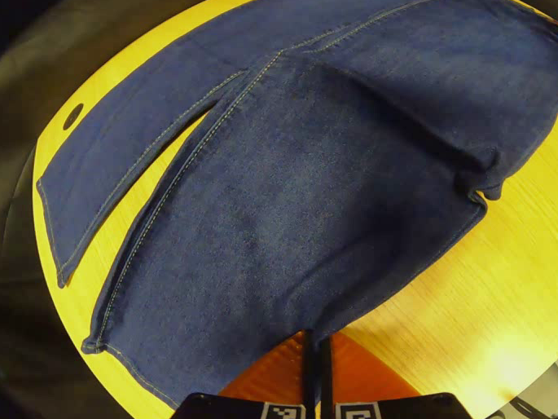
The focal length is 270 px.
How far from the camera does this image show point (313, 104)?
0.558 feet

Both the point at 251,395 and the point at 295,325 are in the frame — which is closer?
the point at 251,395

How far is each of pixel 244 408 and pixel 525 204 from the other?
206 millimetres

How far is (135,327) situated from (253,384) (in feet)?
0.515

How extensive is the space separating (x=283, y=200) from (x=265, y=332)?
9.5cm

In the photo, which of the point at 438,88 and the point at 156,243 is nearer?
the point at 438,88

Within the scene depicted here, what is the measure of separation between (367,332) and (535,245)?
13.5cm

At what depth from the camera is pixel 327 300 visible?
5.53 inches

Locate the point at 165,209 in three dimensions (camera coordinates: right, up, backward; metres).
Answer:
(-0.089, 0.002, -0.191)

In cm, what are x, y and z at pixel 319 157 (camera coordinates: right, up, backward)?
(2.5, 3.7, -16.1)

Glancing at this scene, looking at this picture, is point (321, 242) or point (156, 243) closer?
point (321, 242)

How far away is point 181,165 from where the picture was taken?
0.635 feet

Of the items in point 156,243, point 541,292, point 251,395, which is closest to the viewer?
point 251,395

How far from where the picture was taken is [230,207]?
6.76 inches

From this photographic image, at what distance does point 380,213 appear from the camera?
0.472 ft

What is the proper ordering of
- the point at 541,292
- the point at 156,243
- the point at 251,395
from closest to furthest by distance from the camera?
the point at 251,395 → the point at 541,292 → the point at 156,243

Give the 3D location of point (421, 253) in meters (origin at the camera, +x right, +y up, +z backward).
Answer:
(0.081, -0.028, -0.131)

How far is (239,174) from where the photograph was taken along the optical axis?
17.5 centimetres

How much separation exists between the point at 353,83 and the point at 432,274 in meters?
0.157

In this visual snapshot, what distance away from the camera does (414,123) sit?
0.146 metres

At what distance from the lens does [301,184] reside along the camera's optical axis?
0.160 meters

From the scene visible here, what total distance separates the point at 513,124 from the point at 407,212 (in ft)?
0.385

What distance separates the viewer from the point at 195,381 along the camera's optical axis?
0.503 feet
